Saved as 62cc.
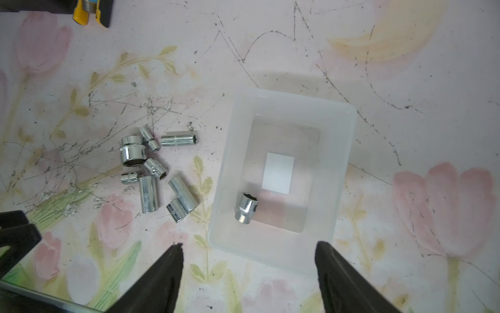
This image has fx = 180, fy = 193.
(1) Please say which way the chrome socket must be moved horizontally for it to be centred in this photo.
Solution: right
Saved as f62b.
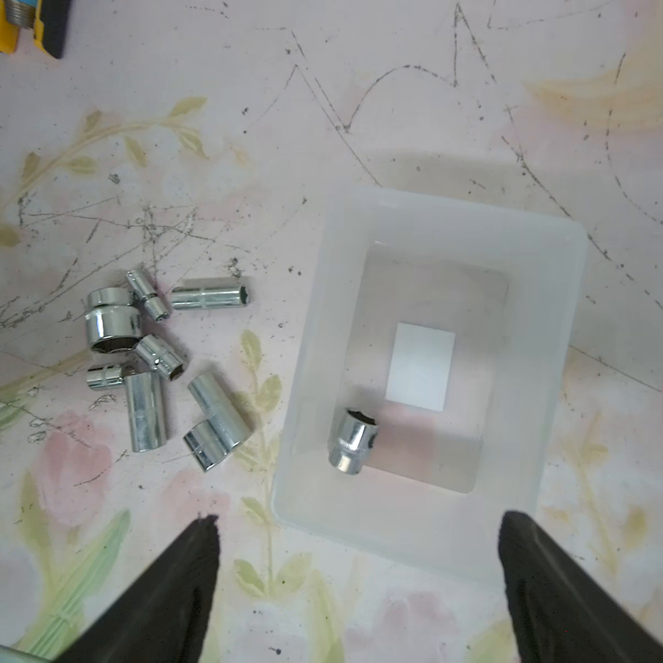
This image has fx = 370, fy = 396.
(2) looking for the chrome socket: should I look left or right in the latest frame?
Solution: left
